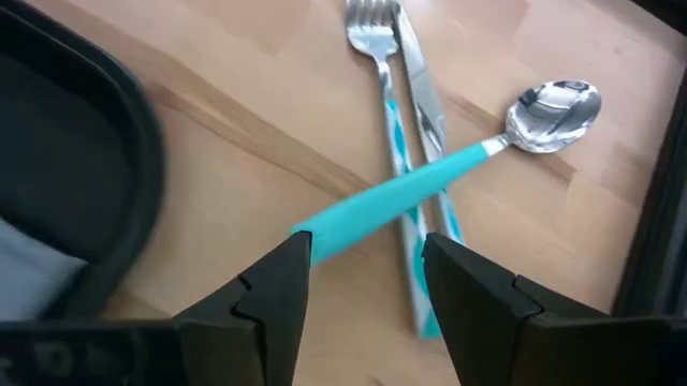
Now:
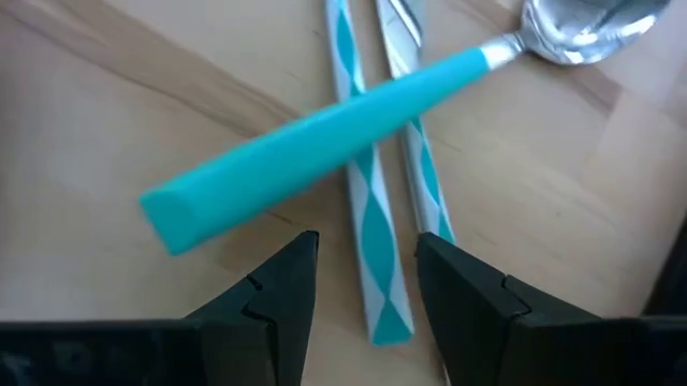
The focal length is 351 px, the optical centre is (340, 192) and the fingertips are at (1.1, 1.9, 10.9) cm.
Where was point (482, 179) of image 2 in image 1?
[488, 227]
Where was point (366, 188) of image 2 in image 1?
[415, 230]
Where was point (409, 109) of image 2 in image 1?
[443, 182]
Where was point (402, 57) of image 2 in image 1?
[433, 149]
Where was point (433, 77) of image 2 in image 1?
[454, 162]
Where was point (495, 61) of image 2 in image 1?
[492, 151]
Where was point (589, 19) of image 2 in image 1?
[546, 127]
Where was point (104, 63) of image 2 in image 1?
[246, 148]
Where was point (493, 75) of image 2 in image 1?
[491, 160]
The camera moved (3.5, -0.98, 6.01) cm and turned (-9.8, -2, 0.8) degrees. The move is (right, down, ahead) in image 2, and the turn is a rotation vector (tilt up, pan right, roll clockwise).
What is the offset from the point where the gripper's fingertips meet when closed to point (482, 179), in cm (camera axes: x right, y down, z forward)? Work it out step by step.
Match in image 1: (488, 227)
Lens distortion: small, but the point shifts too little to triangulate reliably
Estimated depth ≈ 12.8 cm
Right of the camera = (x − centre x) × depth / focal length = (482 − 340) × 12.8 / 351 = 5.2 cm
Down from the camera = (y − centre y) × depth / focal length = (179 − 192) × 12.8 / 351 = -0.5 cm
Offset = (right, down, depth) − fingertips = (5.2, -0.5, 12.8) − (1.1, 1.9, 10.9) = (4.1, -2.4, 1.9) cm
Between the fingers? no
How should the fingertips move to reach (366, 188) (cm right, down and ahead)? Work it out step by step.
Match in image 1: (415, 230)
Lens distortion: small
Without the rotation = (415, 230) rotated by (9.8, 2, -0.8) degrees = (428, 169)
Disparity in x = 428 − 366 = 62 px
Pixels from centre = 428 − 340 = 88 px
Depth = (focal length × move right − pixels from centre × move ahead) / disparity = (351 × 3.5 − 88 × 6.01) / 62 = (1228.5 − 528.88) / 62 = 699.62 / 62 = 11.3 cm
Right of the camera = (x − centre x) × depth / focal length = (366 − 340) × 11.3 / 351 = 0.8 cm
Down from the camera = (y − centre y) × depth / focal length = (188 − 192) × 11.3 / 351 = -0.1 cm
Offset = (right, down, depth) − fingertips = (0.8, -0.1, 11.3) − (1.1, 1.9, 10.9) = (-0.3, -2.0, 0.4) cm
Between the fingers? maybe
